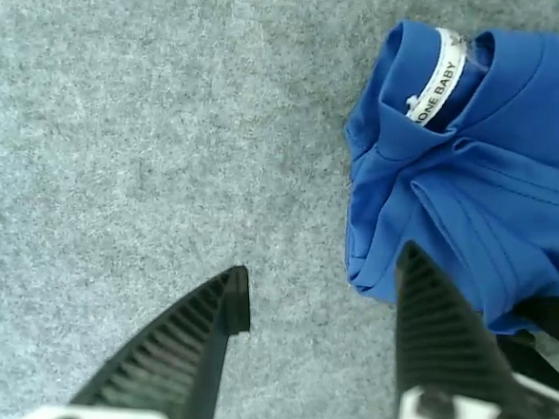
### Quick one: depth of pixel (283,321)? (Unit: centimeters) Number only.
22.1

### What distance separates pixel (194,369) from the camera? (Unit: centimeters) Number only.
9.0

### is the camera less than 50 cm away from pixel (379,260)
yep

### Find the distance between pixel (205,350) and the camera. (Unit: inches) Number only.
3.8

